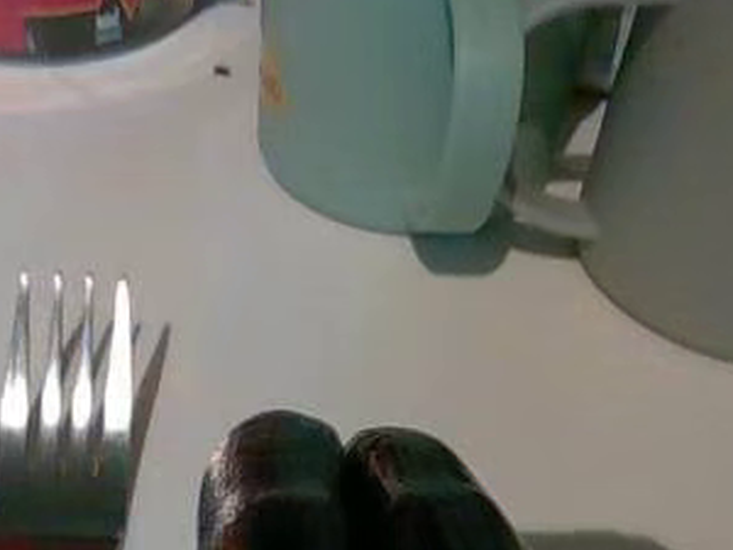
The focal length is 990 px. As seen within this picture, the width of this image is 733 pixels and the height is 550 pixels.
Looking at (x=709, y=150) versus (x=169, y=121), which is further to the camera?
(x=169, y=121)

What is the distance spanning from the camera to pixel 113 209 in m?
0.25

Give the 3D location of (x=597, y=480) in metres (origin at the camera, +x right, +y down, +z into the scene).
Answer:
(0.044, 0.040, 0.195)

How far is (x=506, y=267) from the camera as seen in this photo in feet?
0.80

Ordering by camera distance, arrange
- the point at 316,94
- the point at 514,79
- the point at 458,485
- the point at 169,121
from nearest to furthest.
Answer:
the point at 458,485, the point at 514,79, the point at 316,94, the point at 169,121

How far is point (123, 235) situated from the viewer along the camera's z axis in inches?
9.43

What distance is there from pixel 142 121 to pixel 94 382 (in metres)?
0.10

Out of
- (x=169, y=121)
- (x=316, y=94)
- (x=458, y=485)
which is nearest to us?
(x=458, y=485)

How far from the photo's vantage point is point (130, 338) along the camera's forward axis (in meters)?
0.21

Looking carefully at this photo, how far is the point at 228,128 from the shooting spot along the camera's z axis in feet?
0.92

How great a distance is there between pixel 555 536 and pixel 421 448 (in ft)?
0.33

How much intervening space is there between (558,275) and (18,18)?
0.17m

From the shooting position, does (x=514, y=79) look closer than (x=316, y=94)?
Yes

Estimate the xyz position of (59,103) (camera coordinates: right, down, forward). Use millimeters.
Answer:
(-88, -49, 283)

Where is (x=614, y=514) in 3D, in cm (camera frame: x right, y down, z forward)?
(4.6, 4.5, 18.9)

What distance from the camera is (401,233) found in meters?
0.25

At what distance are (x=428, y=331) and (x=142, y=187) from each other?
0.09m

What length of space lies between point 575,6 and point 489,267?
0.07 metres

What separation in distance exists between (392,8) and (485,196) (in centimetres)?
4.3

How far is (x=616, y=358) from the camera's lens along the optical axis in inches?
8.76

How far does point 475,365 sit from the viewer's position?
0.22m

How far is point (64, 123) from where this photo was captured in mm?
276

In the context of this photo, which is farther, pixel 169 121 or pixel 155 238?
pixel 169 121
